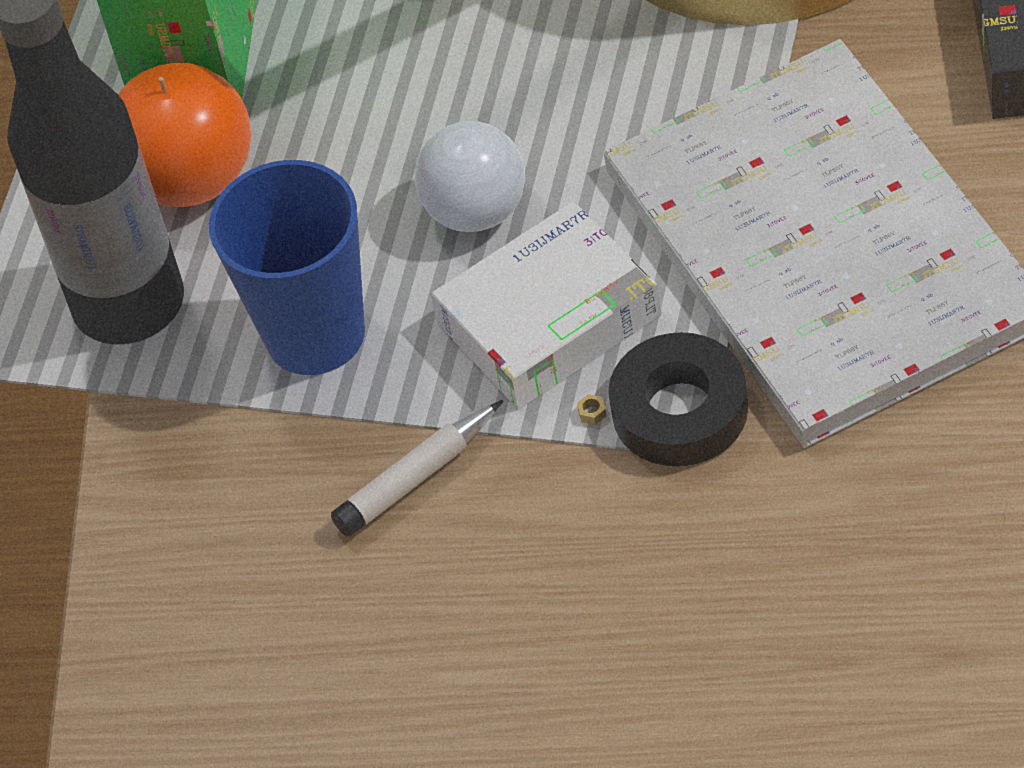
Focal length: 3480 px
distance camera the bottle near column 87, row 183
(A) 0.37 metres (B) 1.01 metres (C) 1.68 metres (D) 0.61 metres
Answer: C
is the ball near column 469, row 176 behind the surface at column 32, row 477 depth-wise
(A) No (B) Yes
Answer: A
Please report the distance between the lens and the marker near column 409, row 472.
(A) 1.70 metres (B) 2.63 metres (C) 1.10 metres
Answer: A
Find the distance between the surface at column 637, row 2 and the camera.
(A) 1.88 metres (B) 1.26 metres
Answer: A
